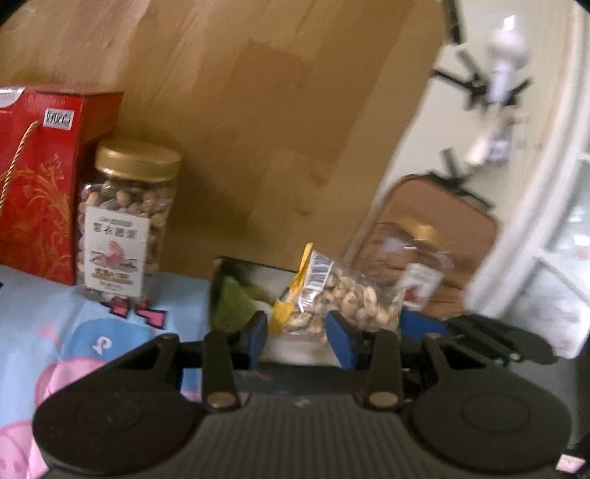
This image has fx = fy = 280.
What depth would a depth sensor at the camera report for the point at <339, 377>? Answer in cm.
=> 18.1 centimetres
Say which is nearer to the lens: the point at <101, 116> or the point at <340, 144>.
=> the point at <101, 116>
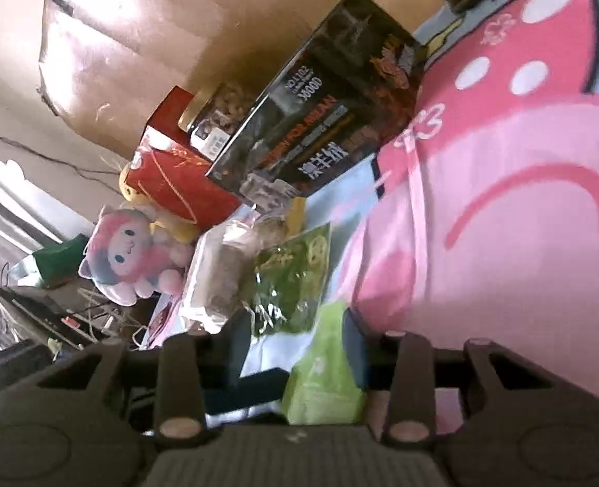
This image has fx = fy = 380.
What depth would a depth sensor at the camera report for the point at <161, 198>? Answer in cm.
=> 68.0 centimetres
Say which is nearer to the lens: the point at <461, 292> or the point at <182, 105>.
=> the point at <461, 292>
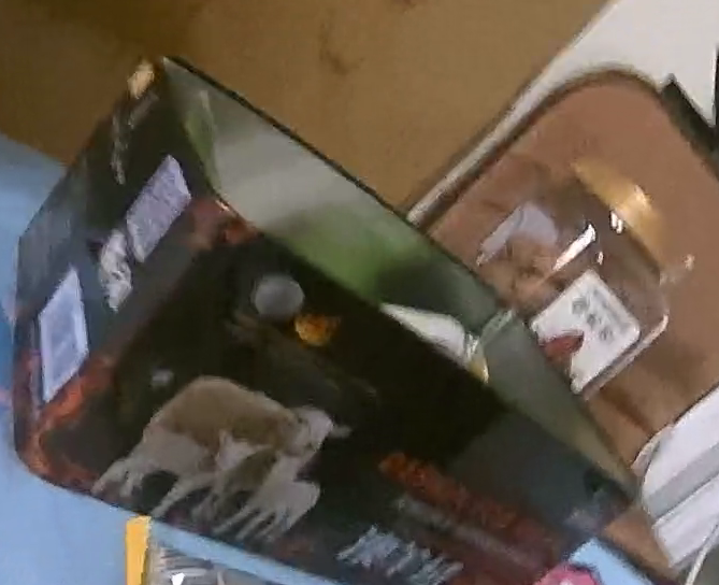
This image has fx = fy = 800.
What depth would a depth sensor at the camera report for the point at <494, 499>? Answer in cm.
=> 24.4 centimetres
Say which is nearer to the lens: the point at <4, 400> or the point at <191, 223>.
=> the point at <191, 223>
